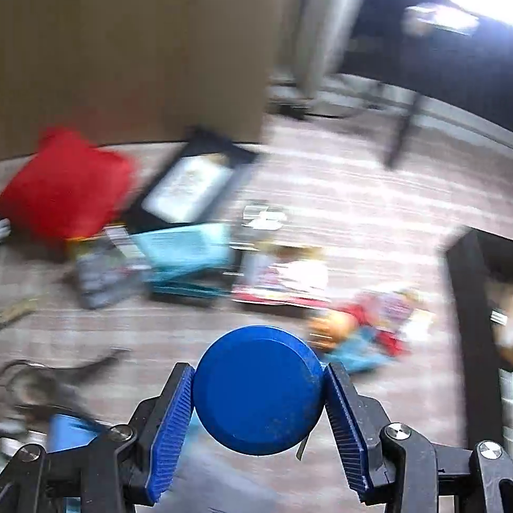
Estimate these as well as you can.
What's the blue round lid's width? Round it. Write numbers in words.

four centimetres

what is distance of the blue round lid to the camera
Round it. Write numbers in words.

ten centimetres

